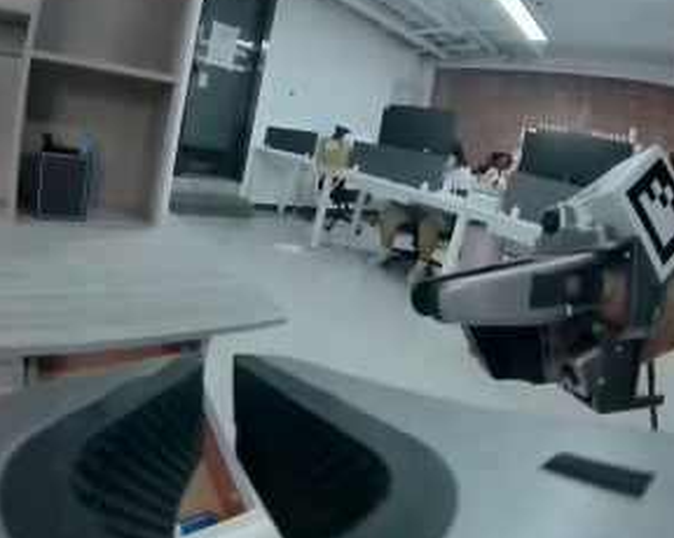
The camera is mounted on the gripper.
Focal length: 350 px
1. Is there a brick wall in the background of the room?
Yes, there is a brick wall in the background.
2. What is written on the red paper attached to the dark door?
The paper on the door is white, not red.
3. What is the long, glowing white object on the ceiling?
A ceiling light.
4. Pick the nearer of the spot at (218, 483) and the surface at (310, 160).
The spot at (218, 483)
